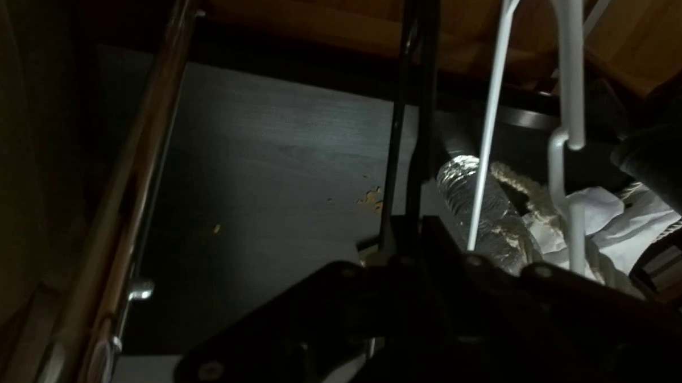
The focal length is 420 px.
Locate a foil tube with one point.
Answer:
[500,217]

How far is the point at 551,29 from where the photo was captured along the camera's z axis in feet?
3.013

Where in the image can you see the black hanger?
(426,104)

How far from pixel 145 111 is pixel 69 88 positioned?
535 mm

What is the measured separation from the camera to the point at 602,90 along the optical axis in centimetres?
61.6

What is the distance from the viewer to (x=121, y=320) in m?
0.169

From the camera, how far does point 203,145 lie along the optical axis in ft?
1.466

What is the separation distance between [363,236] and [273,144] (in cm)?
20.2

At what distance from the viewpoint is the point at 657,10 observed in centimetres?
94.7

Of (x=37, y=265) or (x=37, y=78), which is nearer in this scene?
(x=37, y=78)

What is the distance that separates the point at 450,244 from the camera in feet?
0.465

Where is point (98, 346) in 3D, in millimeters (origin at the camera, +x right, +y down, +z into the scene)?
(-89, 57, 153)

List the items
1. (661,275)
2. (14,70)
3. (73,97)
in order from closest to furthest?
(14,70), (73,97), (661,275)

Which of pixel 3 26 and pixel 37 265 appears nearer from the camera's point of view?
pixel 3 26

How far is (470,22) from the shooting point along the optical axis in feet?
2.882

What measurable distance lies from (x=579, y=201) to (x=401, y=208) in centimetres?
24.0

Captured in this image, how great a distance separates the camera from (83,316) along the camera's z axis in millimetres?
155

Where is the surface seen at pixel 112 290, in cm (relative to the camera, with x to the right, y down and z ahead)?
(-9.3, 4.0, 16.9)

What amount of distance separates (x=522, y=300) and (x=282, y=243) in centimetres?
49.0

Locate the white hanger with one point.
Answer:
(573, 87)
